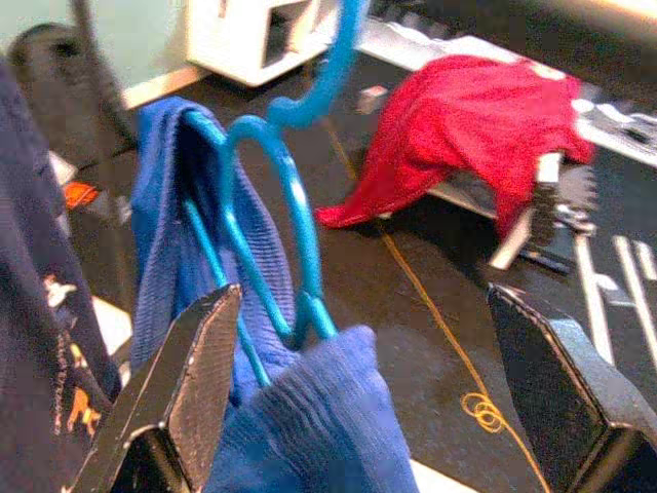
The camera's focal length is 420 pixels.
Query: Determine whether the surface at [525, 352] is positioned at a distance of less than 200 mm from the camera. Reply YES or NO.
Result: YES
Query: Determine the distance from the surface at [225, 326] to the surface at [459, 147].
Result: Straight line: 1084 mm.
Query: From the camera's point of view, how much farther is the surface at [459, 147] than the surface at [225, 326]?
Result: Around 986 mm deeper.
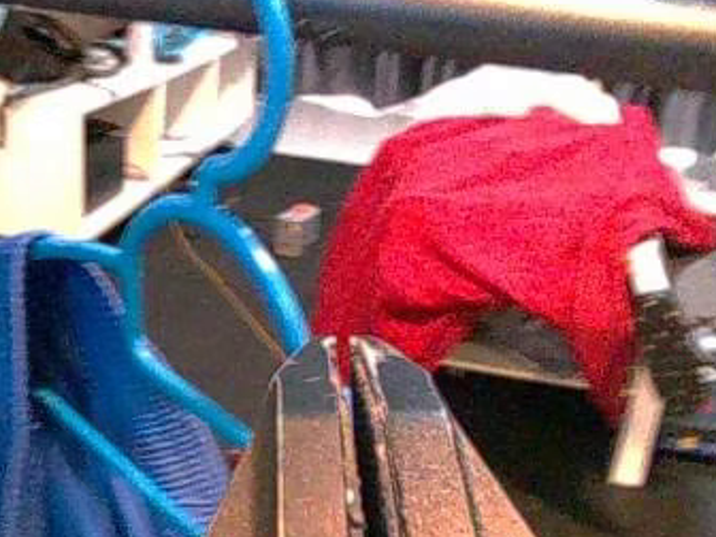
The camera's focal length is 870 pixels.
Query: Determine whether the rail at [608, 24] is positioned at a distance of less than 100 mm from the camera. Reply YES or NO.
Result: NO
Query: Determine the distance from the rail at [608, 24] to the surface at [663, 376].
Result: Straight line: 1030 mm.
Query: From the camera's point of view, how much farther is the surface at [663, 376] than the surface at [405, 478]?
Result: Around 1071 mm deeper.
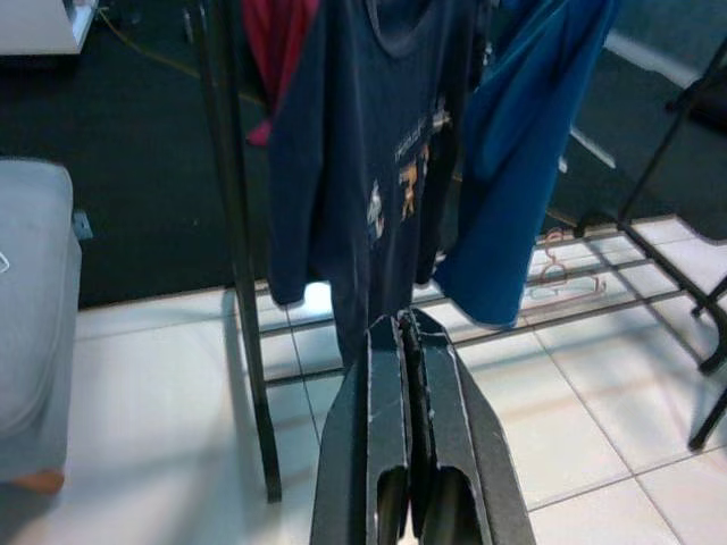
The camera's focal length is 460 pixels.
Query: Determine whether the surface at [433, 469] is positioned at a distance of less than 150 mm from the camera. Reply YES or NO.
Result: YES
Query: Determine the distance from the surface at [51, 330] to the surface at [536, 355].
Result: Straight line: 884 mm.
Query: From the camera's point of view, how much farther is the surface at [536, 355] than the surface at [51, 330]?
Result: Around 440 mm deeper.
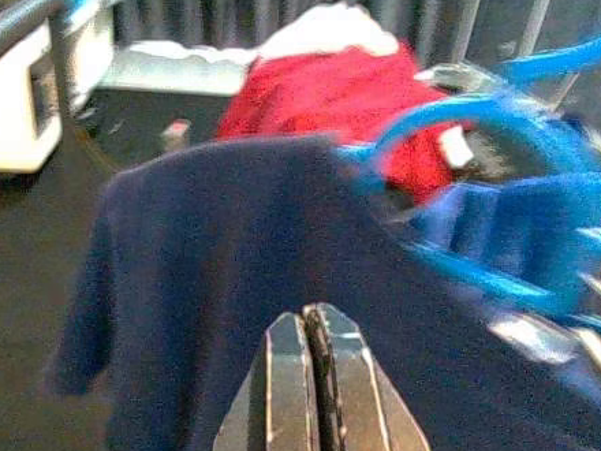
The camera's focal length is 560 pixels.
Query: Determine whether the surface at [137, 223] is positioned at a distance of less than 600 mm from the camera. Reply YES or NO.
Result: YES
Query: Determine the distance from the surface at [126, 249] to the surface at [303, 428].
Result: Straight line: 214 mm.
